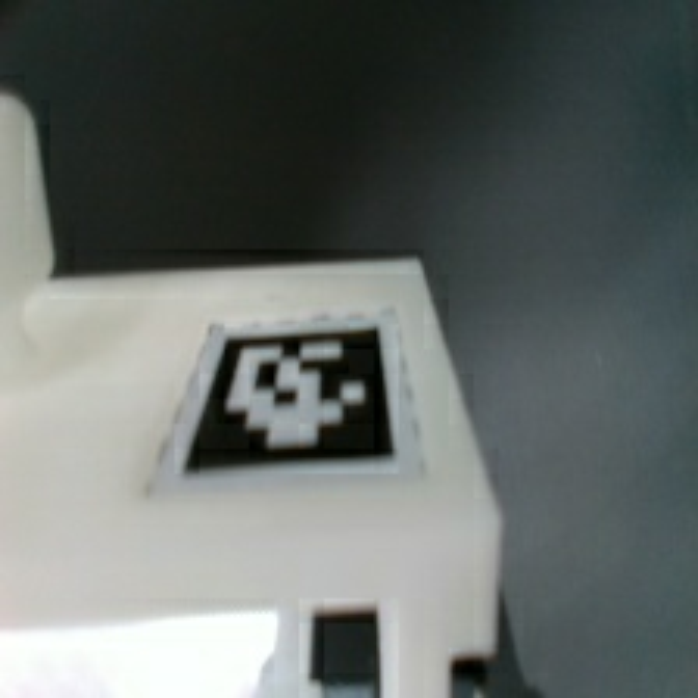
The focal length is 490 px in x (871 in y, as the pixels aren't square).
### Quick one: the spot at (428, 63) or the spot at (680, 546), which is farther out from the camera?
the spot at (680, 546)

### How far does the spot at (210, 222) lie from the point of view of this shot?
4.9 inches

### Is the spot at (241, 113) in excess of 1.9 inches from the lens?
yes

